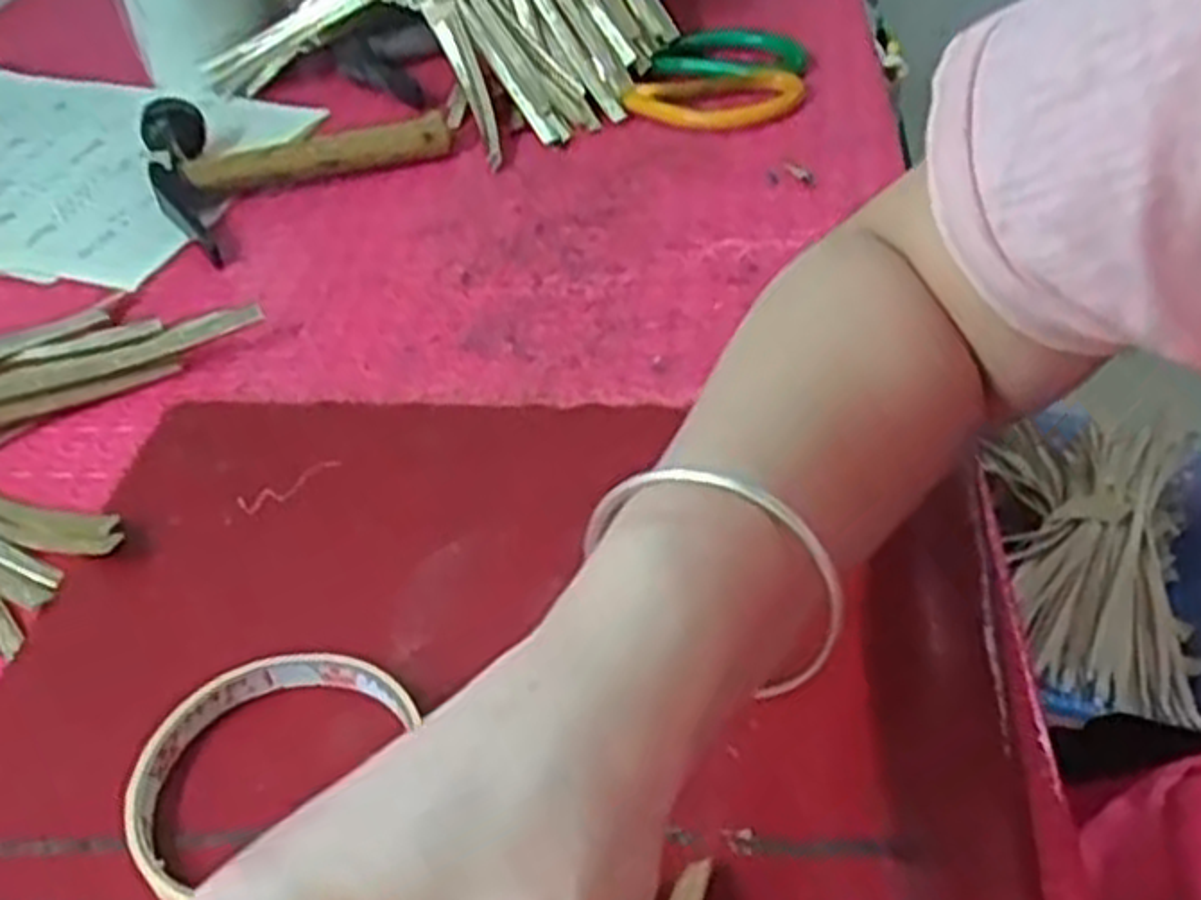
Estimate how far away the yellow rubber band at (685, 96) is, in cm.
66.1
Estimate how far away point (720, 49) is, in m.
0.684
